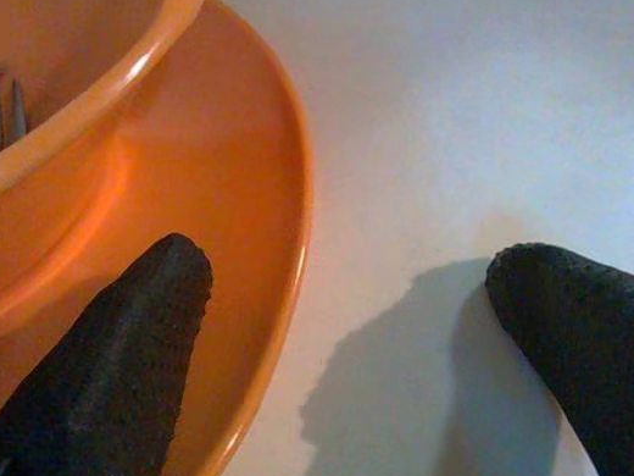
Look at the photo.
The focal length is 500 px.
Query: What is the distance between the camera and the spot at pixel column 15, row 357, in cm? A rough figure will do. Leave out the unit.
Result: 11
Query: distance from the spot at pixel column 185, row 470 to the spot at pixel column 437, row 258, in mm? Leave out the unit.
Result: 68
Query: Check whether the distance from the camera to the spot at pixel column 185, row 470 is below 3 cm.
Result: no
